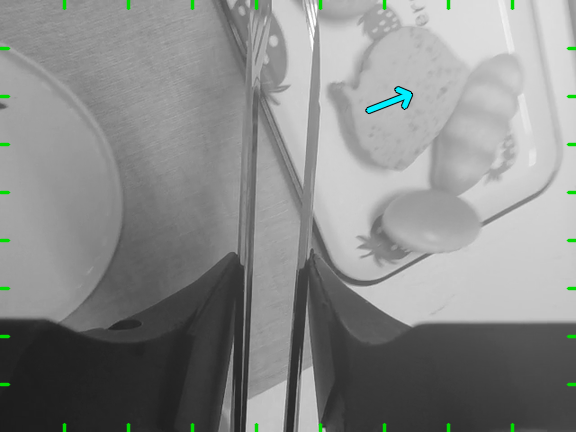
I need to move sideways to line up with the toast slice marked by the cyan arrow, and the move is one hundred three millimetres to the right.
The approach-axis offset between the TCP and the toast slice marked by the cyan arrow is one hundred seventy-six millimetres.
